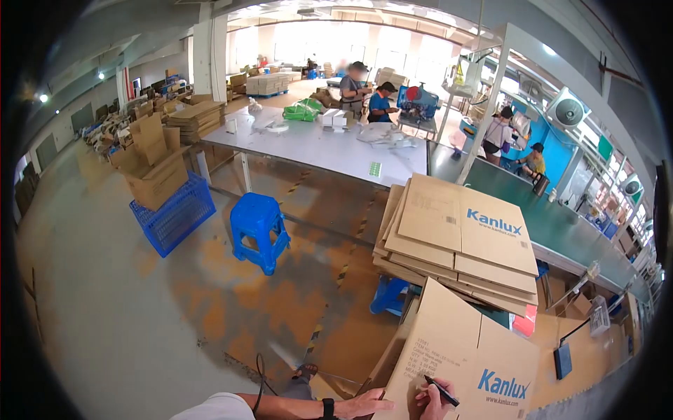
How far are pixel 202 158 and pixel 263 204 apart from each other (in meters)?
1.33

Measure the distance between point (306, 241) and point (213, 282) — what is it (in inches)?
35.53

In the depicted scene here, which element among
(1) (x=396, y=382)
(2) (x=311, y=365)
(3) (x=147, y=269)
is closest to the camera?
(1) (x=396, y=382)

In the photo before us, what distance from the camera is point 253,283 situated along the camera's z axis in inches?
60.55

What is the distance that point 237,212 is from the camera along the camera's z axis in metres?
1.37

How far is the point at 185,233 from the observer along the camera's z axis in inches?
66.09

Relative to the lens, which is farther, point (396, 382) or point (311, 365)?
point (311, 365)

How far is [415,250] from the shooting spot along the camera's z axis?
0.80 meters

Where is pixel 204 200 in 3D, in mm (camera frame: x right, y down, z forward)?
(-1414, -143, 1882)

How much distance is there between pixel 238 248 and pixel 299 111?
1.55 meters

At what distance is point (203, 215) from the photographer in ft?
6.16

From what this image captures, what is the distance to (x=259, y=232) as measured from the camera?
137.4 centimetres

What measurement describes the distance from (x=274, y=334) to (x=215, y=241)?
1.00 meters

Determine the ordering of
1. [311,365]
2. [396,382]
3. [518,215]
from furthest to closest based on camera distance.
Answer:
[311,365], [518,215], [396,382]

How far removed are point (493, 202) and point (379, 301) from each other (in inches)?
39.82

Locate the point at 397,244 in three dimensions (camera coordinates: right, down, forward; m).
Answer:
(0.217, 0.119, 0.822)

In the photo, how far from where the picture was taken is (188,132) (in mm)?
1487

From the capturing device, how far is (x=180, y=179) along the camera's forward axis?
155.9 cm

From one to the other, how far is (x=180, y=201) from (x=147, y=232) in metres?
0.47

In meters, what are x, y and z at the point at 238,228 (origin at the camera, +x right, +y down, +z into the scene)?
(-0.743, 0.097, 1.406)

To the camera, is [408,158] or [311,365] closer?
[311,365]

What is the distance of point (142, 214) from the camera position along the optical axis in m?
1.35
